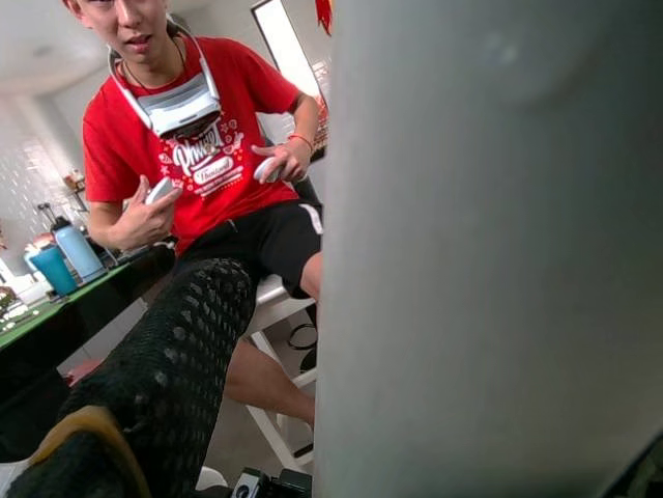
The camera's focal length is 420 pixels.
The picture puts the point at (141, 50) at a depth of 839 millimetres.
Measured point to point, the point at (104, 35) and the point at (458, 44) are 991 millimetres apart.
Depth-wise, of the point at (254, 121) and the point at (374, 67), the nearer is the point at (374, 67).
